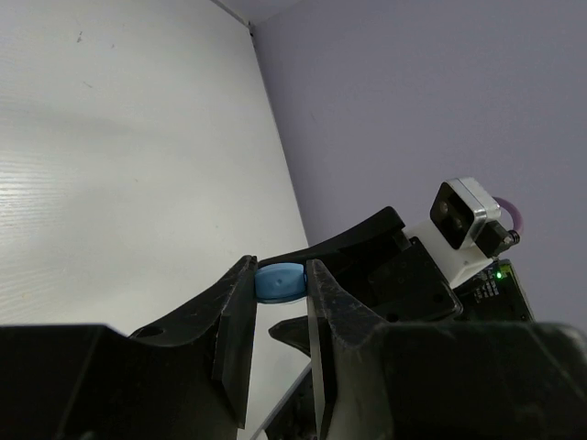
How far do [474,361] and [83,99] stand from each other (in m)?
0.422

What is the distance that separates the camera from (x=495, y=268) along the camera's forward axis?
28.8 centimetres

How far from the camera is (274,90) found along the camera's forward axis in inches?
33.58

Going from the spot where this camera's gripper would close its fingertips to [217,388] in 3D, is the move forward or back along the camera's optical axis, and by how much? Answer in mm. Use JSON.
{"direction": "back", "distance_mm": 73}

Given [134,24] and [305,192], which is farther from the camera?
[305,192]

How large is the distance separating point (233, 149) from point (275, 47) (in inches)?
15.13

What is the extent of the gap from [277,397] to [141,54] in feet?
1.682

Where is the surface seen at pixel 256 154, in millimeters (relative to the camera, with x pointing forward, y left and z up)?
(670, 74, 132)

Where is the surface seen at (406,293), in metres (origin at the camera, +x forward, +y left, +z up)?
(0.242, -0.075, -0.046)

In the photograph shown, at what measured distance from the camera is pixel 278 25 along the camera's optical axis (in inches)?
32.80

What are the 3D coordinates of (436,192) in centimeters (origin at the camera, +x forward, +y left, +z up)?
(73.8, -28.8, 6.6)

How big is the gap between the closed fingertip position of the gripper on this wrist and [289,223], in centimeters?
57.8

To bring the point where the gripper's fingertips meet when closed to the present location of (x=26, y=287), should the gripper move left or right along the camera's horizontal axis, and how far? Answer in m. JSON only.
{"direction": "left", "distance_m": 0.200}

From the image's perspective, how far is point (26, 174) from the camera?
290 millimetres

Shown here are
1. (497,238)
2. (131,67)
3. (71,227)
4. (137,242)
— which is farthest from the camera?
(131,67)

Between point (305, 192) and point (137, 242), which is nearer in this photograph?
point (137, 242)

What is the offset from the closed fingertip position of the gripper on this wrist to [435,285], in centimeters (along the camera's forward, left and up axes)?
(8.8, -9.8, -2.4)

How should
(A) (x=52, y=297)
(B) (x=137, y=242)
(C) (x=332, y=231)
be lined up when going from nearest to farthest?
1. (A) (x=52, y=297)
2. (B) (x=137, y=242)
3. (C) (x=332, y=231)

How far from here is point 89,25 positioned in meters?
0.387

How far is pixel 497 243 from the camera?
0.798 ft

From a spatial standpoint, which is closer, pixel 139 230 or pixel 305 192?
pixel 139 230

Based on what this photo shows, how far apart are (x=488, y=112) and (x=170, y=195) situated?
23.91 inches

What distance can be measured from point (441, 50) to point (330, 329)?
2.571 ft

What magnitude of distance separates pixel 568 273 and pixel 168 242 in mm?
705

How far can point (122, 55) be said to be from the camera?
42.0 centimetres

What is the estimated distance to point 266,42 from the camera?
85.0 cm

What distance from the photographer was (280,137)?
2.819 ft
